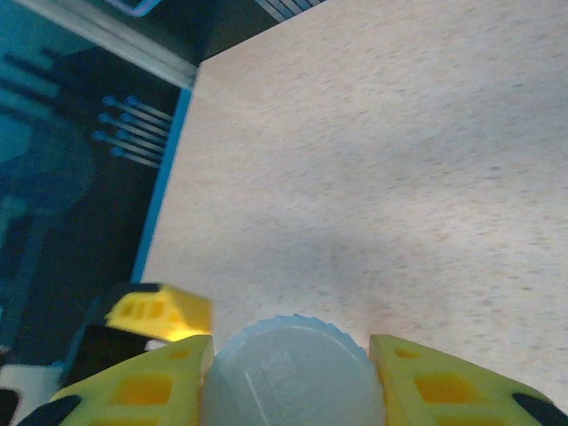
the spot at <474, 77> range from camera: 13 inches
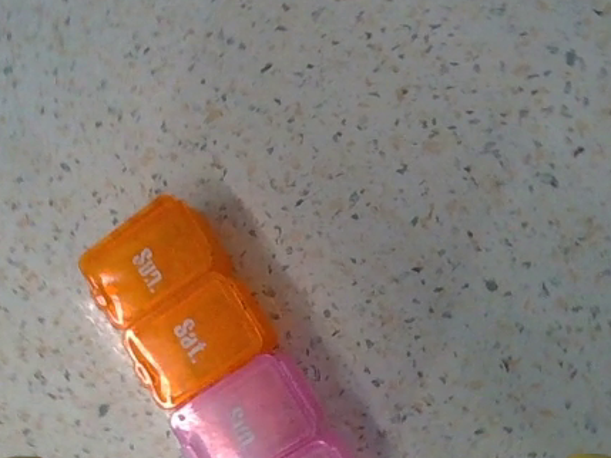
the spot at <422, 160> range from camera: 7 inches
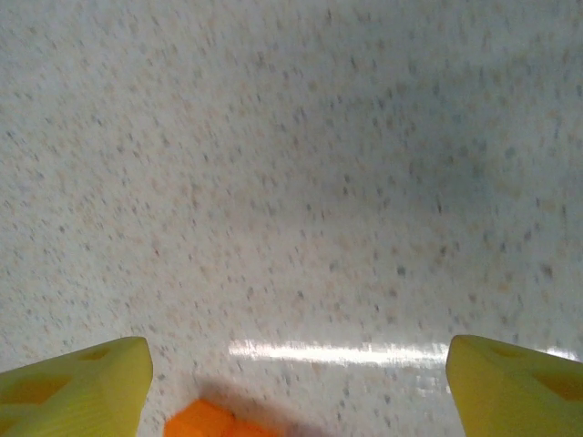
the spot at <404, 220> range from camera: 6 inches
